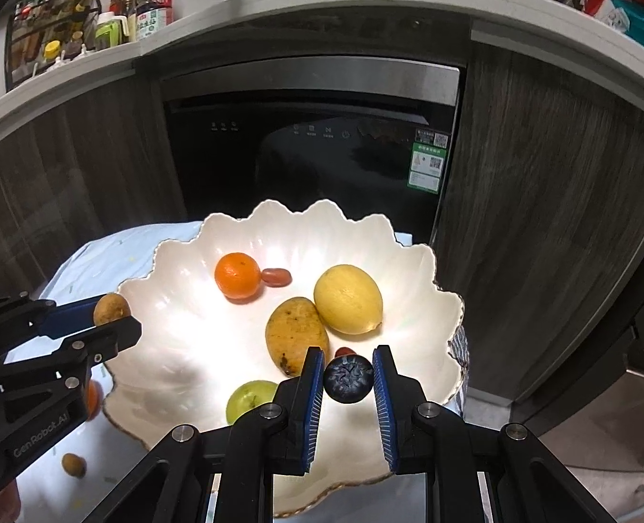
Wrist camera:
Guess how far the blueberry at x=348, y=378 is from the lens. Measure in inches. It's roughly 4 inches from the lens.
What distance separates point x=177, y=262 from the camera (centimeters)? Close to 27 centimeters.
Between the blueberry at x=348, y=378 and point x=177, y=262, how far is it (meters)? Best guess: 0.23 meters.
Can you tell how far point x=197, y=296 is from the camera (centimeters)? Its depth is about 28 centimeters.
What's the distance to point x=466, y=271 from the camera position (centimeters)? That's 42 centimeters.
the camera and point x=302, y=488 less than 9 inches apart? yes
